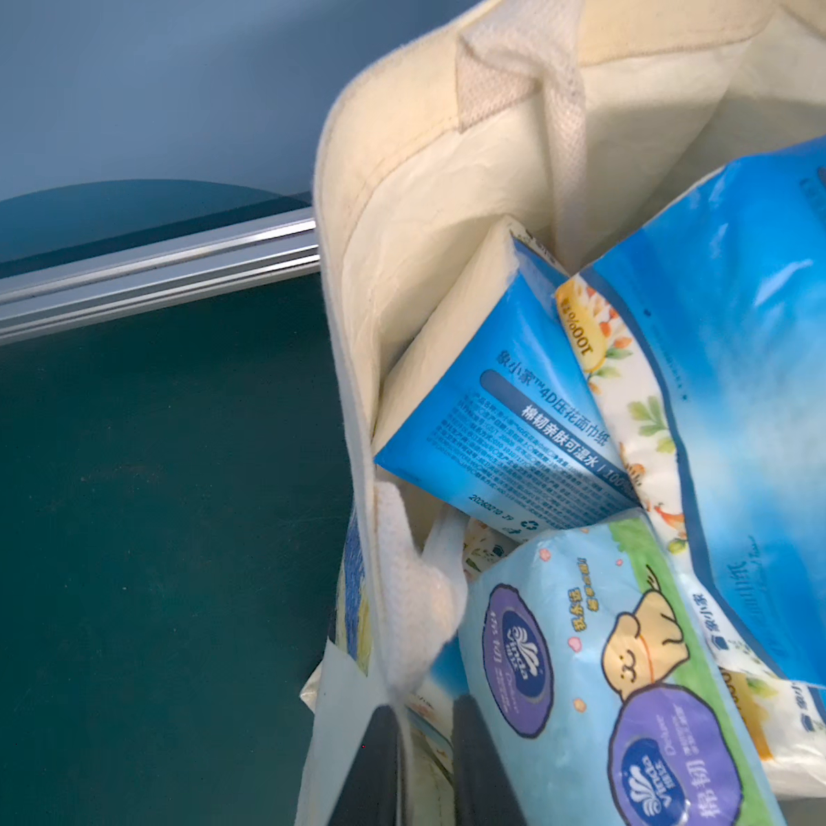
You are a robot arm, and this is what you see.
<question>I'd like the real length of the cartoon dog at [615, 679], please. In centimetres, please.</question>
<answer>Around 2.6 centimetres.</answer>
